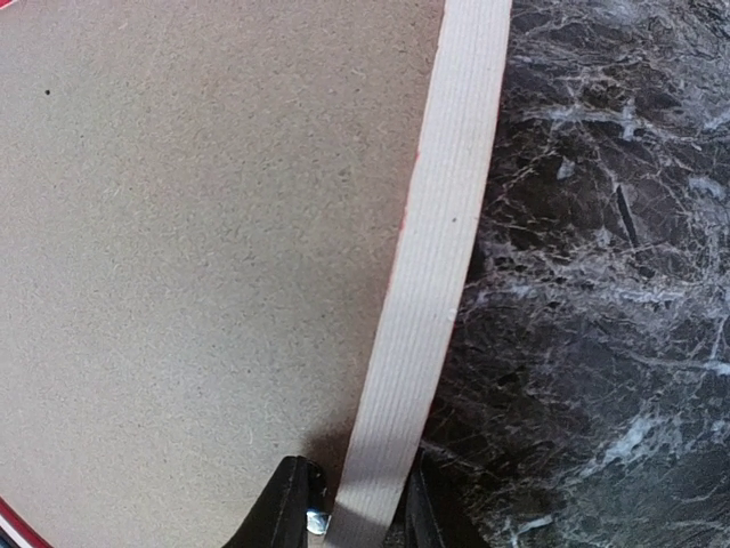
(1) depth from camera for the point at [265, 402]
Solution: 4.0 inches.
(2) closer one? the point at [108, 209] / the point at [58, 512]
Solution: That's the point at [108, 209].
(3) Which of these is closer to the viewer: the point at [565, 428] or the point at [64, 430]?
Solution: Looks like the point at [565, 428].
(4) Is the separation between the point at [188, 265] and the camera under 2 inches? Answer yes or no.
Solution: No.
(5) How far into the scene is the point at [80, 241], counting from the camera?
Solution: Around 4.4 inches.
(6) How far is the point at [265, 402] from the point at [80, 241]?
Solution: Best guess: 3.4 inches.
